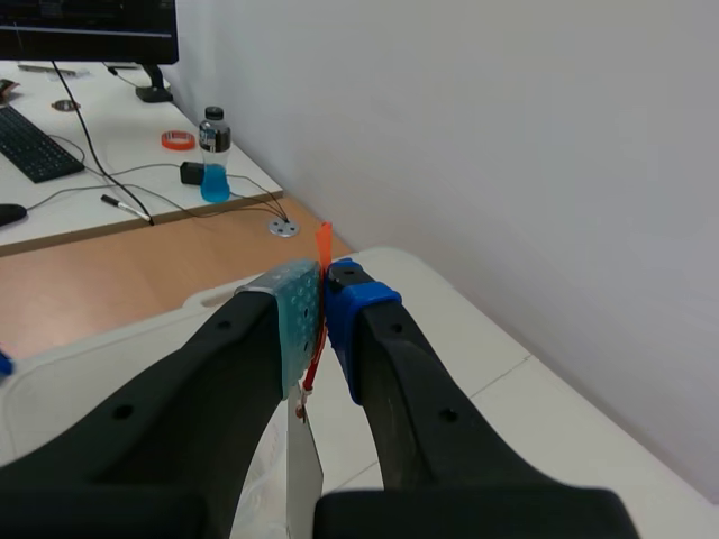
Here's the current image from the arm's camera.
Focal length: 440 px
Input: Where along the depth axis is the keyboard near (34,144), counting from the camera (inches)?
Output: around 42.4 in
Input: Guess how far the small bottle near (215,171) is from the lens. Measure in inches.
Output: around 41.0 in
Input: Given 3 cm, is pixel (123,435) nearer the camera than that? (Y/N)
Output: N
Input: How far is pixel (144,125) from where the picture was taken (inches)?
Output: around 51.1 in
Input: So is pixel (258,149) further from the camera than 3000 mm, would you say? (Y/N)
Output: N
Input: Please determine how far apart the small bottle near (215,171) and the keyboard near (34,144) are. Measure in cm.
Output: around 47.3 cm
